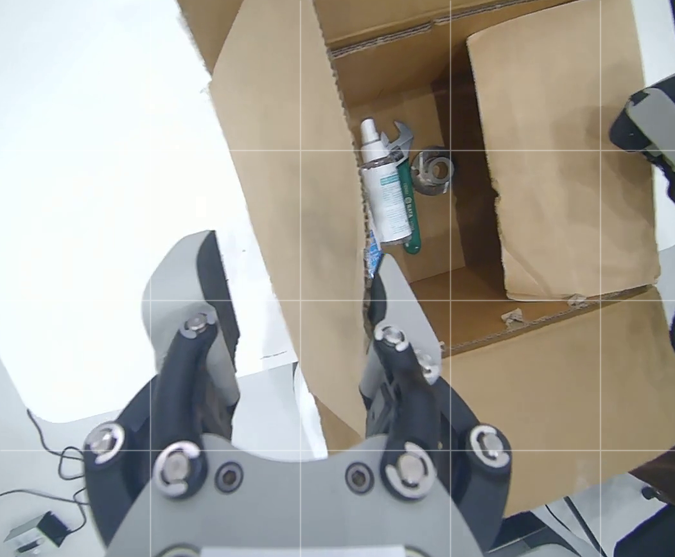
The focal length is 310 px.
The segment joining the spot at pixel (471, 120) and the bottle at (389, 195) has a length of 13.4 centimeters.
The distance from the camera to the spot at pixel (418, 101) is 34.1 centimeters.
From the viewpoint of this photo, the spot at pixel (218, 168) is 32.1 centimeters away.
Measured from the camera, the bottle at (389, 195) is 33.1 centimeters away.
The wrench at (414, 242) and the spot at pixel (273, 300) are 18.1 centimeters apart.
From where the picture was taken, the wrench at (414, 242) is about 37.5 centimeters away.
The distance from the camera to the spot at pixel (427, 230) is 38.3 centimeters.
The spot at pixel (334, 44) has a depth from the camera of 18.9 centimeters.
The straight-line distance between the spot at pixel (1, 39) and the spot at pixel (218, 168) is 29.8 centimeters.
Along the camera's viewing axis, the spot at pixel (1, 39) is 25.6 centimeters out.
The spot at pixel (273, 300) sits 36.3 centimeters from the camera.
